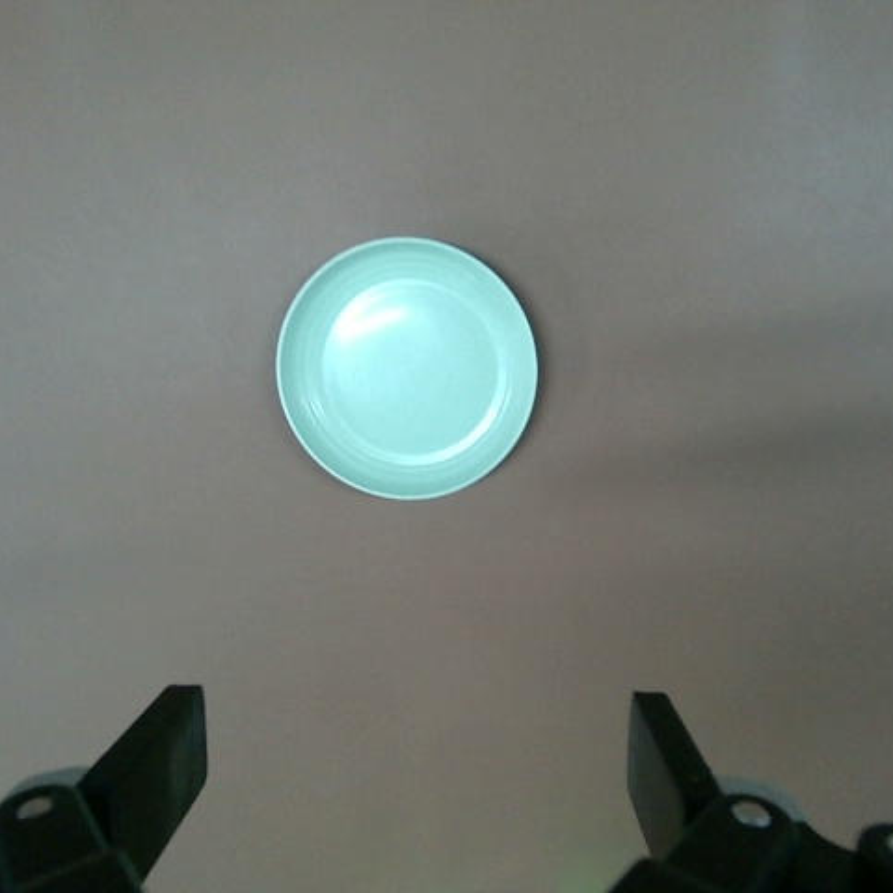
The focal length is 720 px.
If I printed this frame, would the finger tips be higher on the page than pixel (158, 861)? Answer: Yes.
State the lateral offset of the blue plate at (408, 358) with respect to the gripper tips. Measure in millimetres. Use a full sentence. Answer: The side offset from the fingertips to the blue plate at (408, 358) works out to 35 millimetres to the left.
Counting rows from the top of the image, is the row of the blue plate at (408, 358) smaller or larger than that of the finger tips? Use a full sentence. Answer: The row number is smaller for the blue plate at (408, 358).
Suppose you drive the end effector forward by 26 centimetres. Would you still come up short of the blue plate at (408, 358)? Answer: Yes
